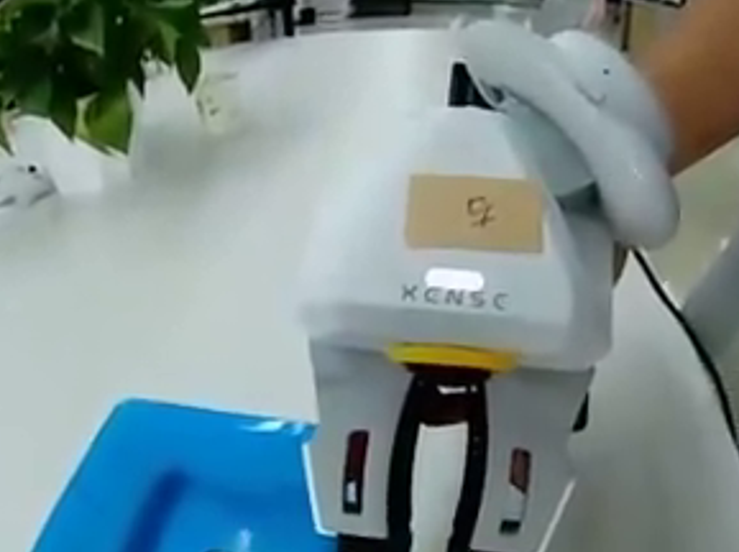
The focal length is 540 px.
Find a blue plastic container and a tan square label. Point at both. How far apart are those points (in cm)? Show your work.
Blue plastic container: at (175, 486), depth ~ 25.5 cm
Tan square label: at (458, 213), depth ~ 10.2 cm
Difference in the image plane ~ 16.9 cm
Depth difference = 25.5 - 10.2 = 15.3 cm
Straight-line distance = sqrt(difference in the image plane**2 + depth difference**2) = sqrt(16.9**2 + 15.3**2) = 22.8 cm
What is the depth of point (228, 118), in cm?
71.3
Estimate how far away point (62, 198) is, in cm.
58.5
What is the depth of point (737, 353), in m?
0.333
